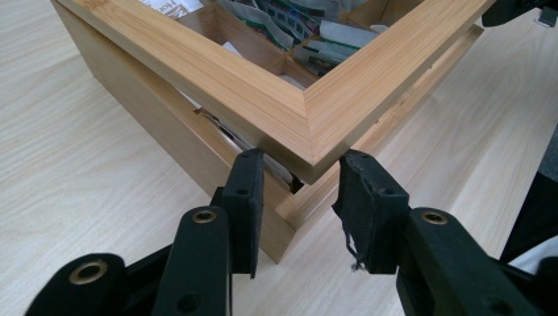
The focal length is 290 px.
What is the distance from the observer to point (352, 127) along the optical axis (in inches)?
3.58

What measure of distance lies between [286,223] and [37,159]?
198 mm

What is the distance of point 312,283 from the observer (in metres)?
0.18

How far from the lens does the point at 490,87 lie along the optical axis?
0.30 meters

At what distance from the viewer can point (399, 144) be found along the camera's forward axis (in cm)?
24.8

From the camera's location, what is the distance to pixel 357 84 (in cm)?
10.0

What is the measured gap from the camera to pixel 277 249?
0.17 metres

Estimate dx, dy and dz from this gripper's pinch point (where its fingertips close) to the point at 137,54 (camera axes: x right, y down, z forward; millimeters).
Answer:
(-77, -57, 22)

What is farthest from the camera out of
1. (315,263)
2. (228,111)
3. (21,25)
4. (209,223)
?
(21,25)

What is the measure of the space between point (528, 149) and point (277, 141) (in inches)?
11.28

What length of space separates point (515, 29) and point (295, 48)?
1.189ft

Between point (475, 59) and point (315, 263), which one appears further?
point (475, 59)

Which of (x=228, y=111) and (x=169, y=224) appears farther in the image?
(x=169, y=224)

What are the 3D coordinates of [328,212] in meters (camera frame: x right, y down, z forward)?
(0.036, 0.040, 0.209)

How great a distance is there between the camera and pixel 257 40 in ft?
0.63

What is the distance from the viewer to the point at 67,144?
21.5 centimetres

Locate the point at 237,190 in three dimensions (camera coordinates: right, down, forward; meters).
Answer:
(-0.011, 0.008, 0.075)

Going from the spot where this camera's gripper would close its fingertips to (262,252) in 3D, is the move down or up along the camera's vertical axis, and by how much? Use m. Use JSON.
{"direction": "down", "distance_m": 0.055}

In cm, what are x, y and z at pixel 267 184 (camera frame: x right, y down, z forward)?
(-0.5, 1.2, 12.9)

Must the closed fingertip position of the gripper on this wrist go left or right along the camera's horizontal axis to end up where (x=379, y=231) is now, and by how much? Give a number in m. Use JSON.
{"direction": "right", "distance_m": 0.017}

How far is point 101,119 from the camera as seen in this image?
230 millimetres

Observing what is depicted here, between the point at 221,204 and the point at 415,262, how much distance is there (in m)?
0.05

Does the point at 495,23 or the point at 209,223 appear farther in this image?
the point at 495,23

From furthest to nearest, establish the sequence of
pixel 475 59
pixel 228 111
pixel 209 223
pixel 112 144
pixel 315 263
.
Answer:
1. pixel 475 59
2. pixel 112 144
3. pixel 315 263
4. pixel 228 111
5. pixel 209 223

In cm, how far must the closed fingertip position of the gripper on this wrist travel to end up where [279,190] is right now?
2.2

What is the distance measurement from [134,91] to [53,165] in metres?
0.09

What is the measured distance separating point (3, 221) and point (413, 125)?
31.8 centimetres
